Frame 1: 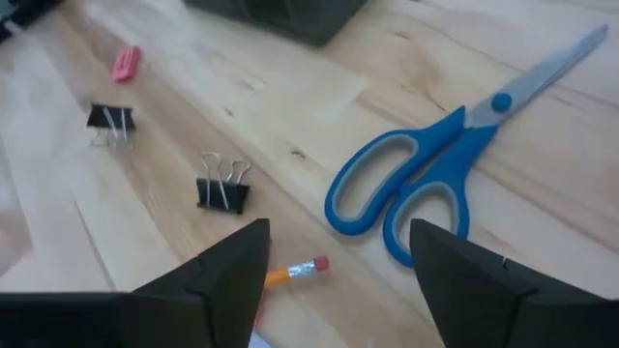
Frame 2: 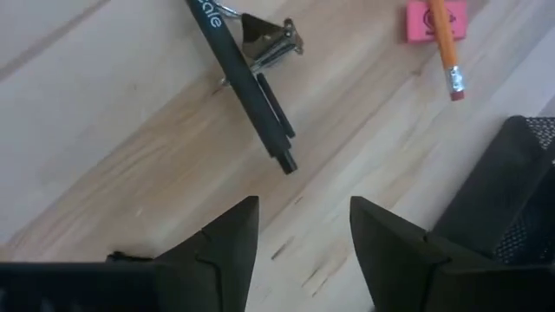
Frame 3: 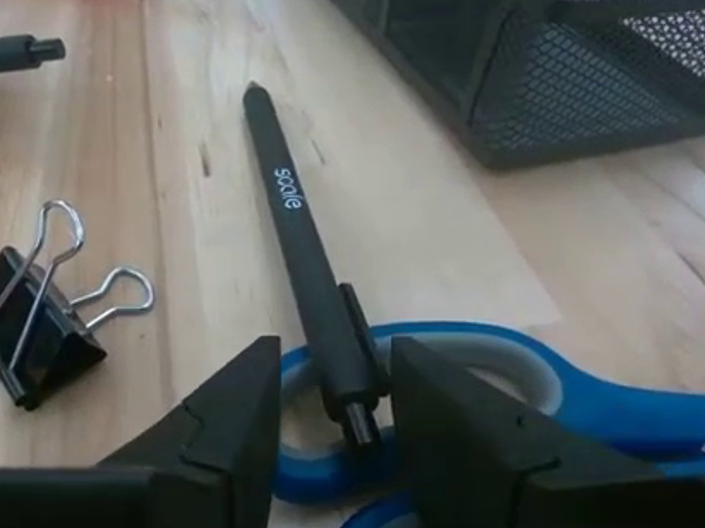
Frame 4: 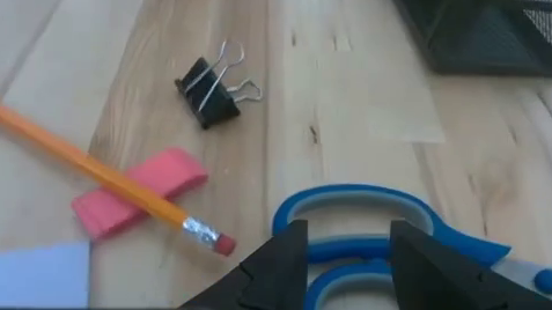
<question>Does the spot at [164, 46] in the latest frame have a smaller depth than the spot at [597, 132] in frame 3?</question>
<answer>No</answer>
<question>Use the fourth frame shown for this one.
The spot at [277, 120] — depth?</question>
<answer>Approx. 193 mm</answer>
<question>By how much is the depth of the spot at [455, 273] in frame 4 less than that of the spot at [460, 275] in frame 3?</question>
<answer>84 mm</answer>
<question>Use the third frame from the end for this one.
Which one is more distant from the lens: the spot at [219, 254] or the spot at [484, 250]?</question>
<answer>The spot at [484, 250]</answer>
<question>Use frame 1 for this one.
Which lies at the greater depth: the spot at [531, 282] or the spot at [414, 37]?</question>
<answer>The spot at [414, 37]</answer>
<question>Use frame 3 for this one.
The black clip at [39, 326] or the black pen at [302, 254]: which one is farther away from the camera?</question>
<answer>The black pen</answer>
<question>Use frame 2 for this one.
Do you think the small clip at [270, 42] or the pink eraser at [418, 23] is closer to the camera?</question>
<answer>The small clip</answer>
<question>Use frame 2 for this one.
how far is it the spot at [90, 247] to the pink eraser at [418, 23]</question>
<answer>Approx. 200 mm</answer>
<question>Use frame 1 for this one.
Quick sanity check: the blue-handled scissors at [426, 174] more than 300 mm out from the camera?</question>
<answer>No</answer>
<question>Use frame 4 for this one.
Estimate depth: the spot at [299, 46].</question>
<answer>Approx. 233 mm</answer>
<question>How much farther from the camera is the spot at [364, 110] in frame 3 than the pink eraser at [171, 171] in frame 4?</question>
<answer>37 mm</answer>
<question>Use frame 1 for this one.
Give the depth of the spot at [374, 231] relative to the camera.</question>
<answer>Approx. 169 mm</answer>
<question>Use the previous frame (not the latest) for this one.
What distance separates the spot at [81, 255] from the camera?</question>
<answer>Approx. 140 mm</answer>
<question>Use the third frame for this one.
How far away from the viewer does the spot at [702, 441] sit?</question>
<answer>Approx. 112 mm</answer>
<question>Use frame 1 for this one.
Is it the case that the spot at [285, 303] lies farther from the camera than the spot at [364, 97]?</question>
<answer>No</answer>
